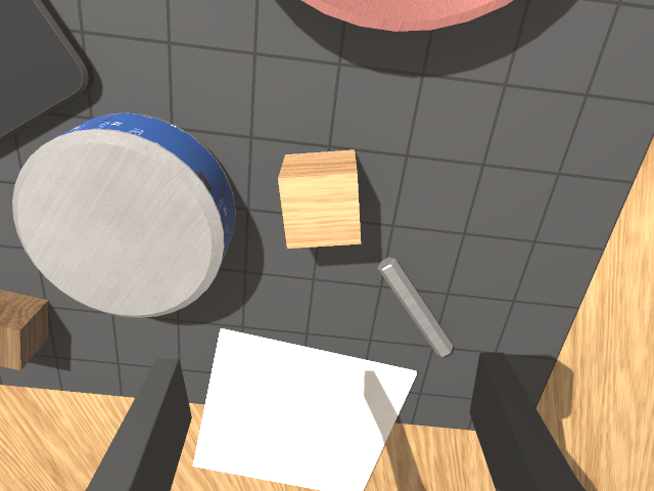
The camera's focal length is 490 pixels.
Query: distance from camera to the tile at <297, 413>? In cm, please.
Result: About 28 cm.
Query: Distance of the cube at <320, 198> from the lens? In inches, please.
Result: About 8 in.
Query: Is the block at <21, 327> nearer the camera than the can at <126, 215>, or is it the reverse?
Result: The can.
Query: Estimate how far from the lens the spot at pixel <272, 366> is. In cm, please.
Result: About 27 cm.
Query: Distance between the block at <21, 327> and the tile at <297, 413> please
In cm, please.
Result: About 15 cm.
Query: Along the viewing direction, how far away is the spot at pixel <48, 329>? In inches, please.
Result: About 10 in.
